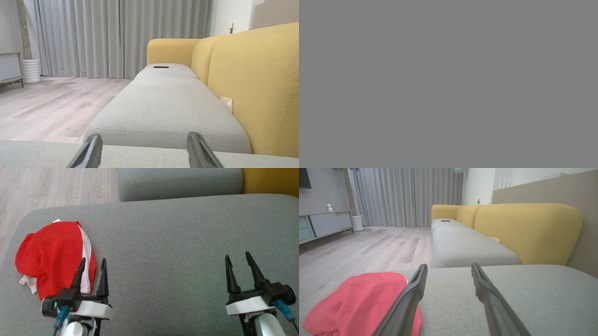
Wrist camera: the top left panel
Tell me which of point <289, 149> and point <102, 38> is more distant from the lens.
Farther: point <102, 38>
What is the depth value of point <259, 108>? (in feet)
It's about 2.2 feet away.
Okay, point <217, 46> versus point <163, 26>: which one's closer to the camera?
Point <217, 46>, it seems.
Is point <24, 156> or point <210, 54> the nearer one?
Point <24, 156> is the nearer one.
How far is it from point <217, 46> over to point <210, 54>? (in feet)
I get 0.6 feet.
